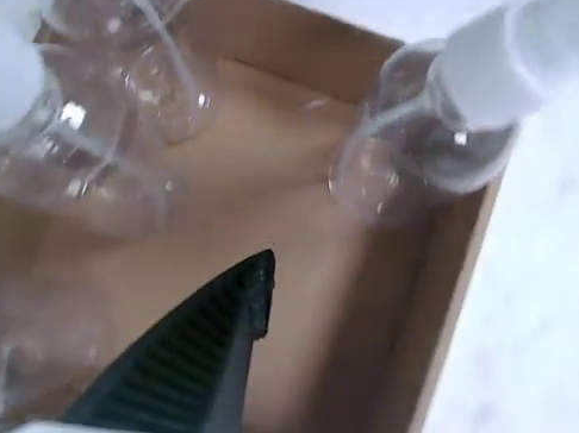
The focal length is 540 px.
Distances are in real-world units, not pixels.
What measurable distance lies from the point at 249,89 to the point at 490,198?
0.118 metres

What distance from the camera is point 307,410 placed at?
21.1 centimetres

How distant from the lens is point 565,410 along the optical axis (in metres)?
0.208

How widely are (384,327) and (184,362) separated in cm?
13.2

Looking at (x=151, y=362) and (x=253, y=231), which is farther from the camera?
(x=253, y=231)

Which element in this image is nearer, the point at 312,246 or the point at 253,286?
the point at 253,286

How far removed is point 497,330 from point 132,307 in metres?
0.148

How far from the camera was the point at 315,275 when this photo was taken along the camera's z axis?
0.220 meters

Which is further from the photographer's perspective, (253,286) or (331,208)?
(331,208)

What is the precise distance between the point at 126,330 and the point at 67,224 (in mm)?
50

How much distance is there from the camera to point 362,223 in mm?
224

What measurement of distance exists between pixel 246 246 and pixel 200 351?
0.408ft

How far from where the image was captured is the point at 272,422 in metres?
0.211

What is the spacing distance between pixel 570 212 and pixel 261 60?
0.148 m

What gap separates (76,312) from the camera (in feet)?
0.710

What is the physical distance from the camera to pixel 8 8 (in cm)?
24.7

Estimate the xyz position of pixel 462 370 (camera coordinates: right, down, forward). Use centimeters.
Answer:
(6.9, 6.1, 21.1)

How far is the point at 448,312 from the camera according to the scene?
169mm

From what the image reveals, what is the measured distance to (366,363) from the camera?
0.700ft

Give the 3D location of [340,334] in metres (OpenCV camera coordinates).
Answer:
(0.020, 0.047, 0.214)

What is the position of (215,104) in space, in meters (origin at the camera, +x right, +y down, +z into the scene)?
(-0.032, -0.049, 0.234)
